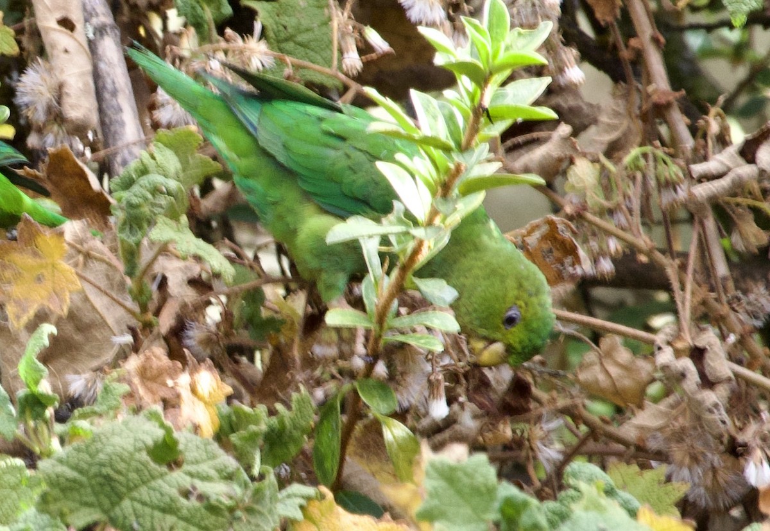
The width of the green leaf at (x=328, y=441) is 8 mm.
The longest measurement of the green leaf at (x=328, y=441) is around 28 mm.
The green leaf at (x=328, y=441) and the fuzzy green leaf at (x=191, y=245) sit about 74 mm from each other.
